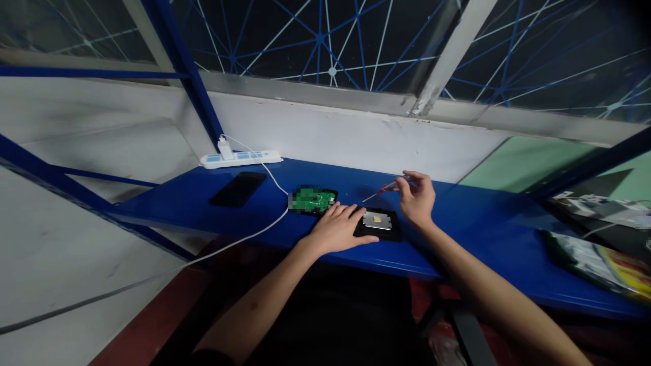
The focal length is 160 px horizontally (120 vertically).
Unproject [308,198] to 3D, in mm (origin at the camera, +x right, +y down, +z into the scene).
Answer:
(-62, 61, 415)

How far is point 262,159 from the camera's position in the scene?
54.8 cm

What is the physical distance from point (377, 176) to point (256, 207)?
399 mm

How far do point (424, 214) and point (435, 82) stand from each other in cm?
46.4

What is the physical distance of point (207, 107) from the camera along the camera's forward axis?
1.630ft

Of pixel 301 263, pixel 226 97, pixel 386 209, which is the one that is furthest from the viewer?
pixel 226 97

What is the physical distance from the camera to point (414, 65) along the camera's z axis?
422 millimetres

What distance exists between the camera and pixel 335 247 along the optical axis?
28.2 centimetres

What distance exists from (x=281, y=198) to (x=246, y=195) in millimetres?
87

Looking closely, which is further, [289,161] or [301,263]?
[289,161]

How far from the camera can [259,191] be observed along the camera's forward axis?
42.6cm

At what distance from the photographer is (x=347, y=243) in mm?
293

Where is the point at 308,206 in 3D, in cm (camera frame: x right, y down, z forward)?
(-5.7, 8.3, 38.7)

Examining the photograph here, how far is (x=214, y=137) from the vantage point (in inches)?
22.00

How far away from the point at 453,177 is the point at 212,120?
87.0cm

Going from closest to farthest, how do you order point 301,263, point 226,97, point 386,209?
point 301,263 < point 386,209 < point 226,97

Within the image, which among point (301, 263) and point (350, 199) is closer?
point (301, 263)

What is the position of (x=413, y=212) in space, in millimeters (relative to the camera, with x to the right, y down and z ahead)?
(154, 78, 302)

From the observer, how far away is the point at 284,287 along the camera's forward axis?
0.26 metres

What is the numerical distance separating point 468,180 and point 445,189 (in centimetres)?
8.3

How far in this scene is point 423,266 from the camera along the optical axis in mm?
300

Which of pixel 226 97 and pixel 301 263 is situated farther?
pixel 226 97

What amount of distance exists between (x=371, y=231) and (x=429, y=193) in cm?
15.7
